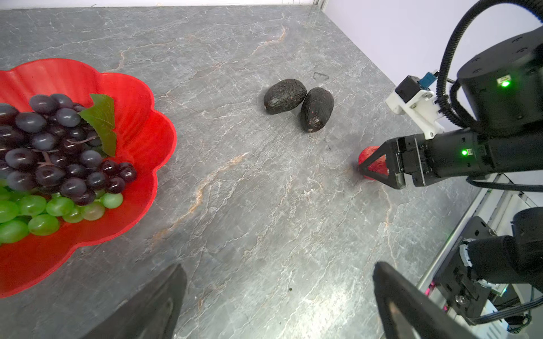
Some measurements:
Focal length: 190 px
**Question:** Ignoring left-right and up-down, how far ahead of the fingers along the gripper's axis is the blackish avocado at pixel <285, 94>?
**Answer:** Roughly 296 mm ahead of the tips.

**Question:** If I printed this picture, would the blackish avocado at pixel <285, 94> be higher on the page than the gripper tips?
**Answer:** Yes.

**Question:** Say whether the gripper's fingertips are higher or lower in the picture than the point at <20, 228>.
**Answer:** In the picture, the gripper's fingertips appear lower than the point at <20, 228>.

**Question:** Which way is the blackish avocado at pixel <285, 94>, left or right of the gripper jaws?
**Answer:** Hmm, right.

